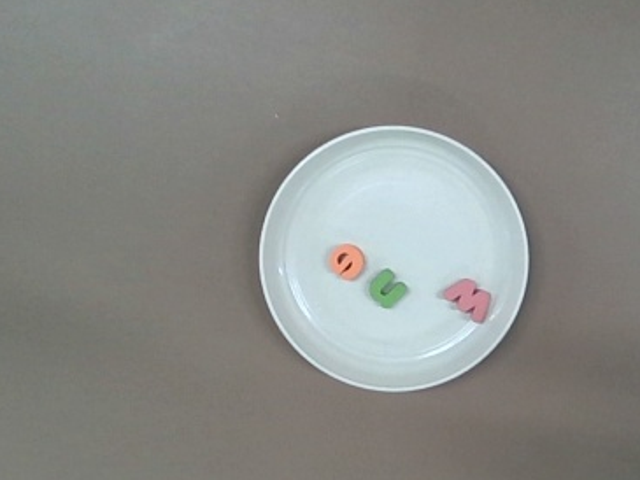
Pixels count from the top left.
- viewer distance to the surface at (621, 184): 489mm
- straight-line distance the surface at (621, 184) to the surface at (21, 295): 477mm
- sensor-to-surface at (391, 167) distance: 507mm
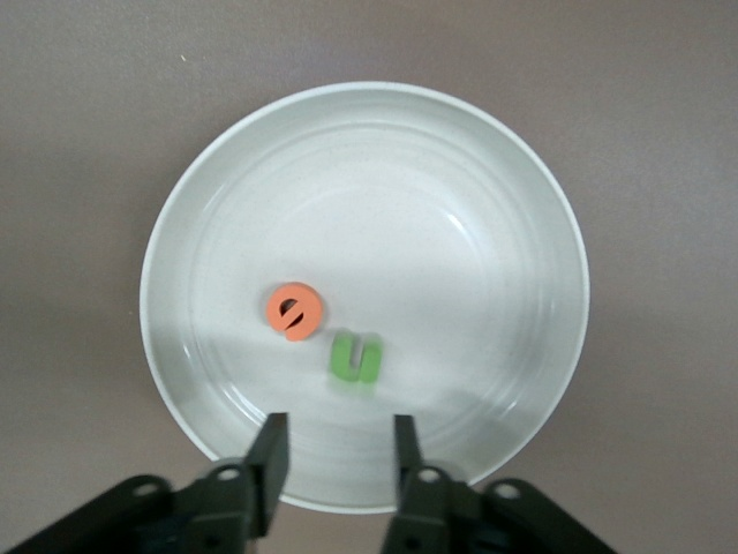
- viewer distance to the surface at (236, 419): 218mm
- straight-line distance the surface at (378, 167) to the surface at (630, 451): 215mm
- sensor-to-surface at (378, 167) distance: 202mm
